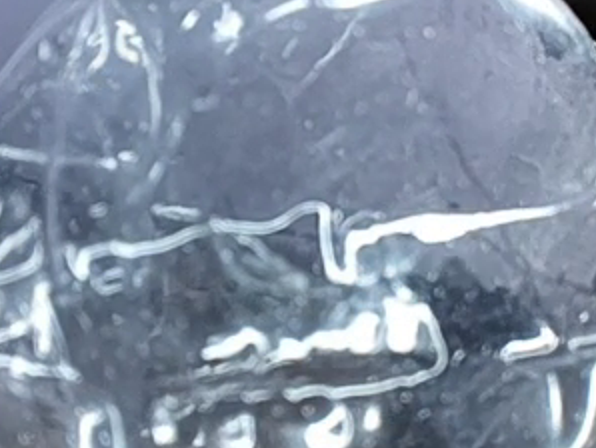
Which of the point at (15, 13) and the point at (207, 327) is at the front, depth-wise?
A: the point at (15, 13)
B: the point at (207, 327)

B

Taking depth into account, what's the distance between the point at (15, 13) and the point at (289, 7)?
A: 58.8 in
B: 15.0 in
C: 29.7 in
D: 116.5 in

C

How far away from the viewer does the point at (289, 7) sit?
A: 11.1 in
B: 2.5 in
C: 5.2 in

B

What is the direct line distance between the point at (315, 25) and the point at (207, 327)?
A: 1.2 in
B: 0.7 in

A

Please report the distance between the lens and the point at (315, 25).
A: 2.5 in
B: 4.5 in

A

